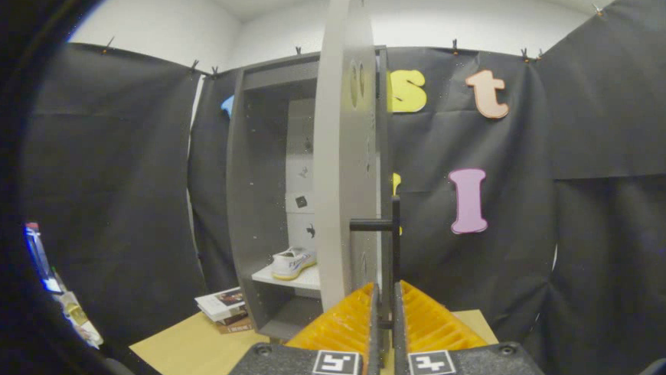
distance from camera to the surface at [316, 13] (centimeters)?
Relative to the camera, the surface at [316, 13] sits at a depth of 108 cm.
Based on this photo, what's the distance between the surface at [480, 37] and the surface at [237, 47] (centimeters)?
Measured point to point, the surface at [480, 37] and the surface at [237, 47] are 140 cm apart.
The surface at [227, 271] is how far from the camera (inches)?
Looking through the camera, the surface at [227, 271] is about 35 in away.
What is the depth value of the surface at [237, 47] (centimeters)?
The surface at [237, 47] is at a depth of 122 cm.
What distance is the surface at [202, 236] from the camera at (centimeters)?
Along the camera's viewing axis, the surface at [202, 236] is 93 cm out.
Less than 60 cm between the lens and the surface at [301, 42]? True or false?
False
